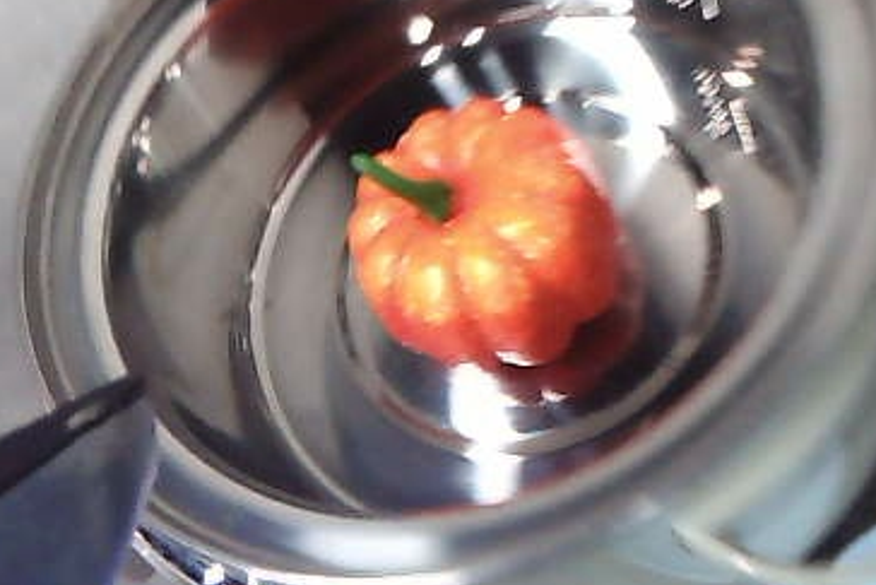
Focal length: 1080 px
Q1. how far is the pumpkin at [487, 234] off the gripper centerline, left or right in millimeters? Roughly is fine. Number only. Count right as positive.
A1. -13

Q2. In the direction the gripper is pointing, how far off is the pumpkin at [487, 234] in millimeters? Roughly is fine. Number only.
A2. 155

